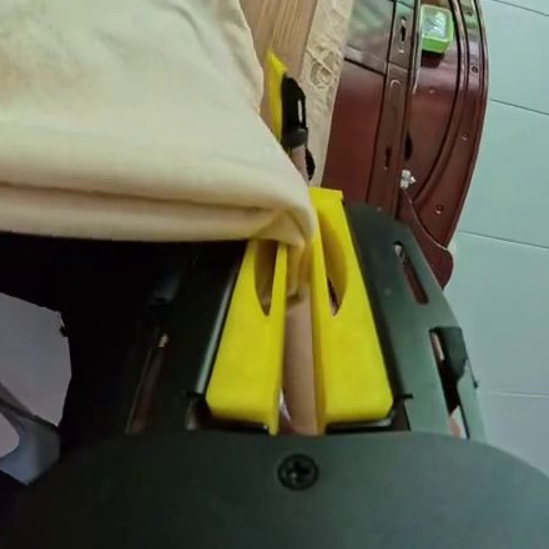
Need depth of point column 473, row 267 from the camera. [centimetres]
170 cm
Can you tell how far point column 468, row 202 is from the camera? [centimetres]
169 cm
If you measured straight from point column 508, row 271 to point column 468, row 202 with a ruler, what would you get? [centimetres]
44 cm
